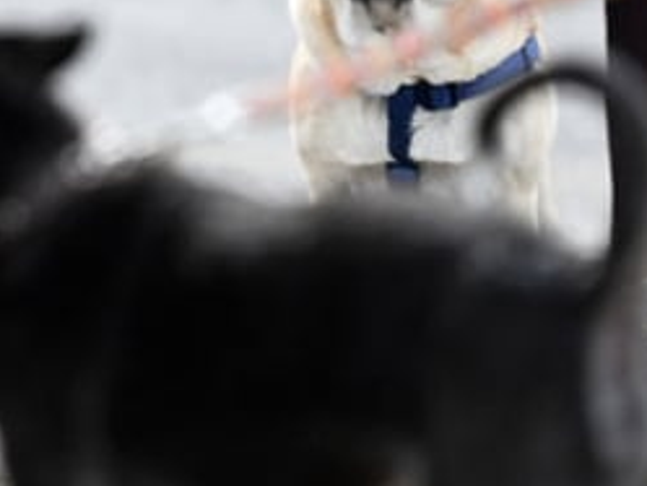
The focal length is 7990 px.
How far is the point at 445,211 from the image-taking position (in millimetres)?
7913

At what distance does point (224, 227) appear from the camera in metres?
7.99

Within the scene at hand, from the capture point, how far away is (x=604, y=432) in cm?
759

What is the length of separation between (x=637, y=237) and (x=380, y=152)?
7.50m

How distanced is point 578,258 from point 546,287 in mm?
246

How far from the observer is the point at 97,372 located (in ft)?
26.3

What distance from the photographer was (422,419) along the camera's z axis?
764 cm

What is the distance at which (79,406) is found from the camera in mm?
8067

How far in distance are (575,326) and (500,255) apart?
0.47 ft

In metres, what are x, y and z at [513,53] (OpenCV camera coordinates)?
(0.36, -0.36, 15.15)

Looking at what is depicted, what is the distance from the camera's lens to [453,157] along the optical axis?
592 inches

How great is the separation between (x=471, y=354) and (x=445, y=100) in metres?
7.47

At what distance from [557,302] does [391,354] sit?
0.18 m

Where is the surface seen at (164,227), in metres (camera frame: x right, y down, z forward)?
(-0.16, -0.02, 8.08)

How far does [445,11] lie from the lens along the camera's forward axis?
15504 mm

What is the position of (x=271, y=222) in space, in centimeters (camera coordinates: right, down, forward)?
(-5, -2, 797)

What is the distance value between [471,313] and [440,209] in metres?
0.40

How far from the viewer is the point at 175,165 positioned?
334 inches
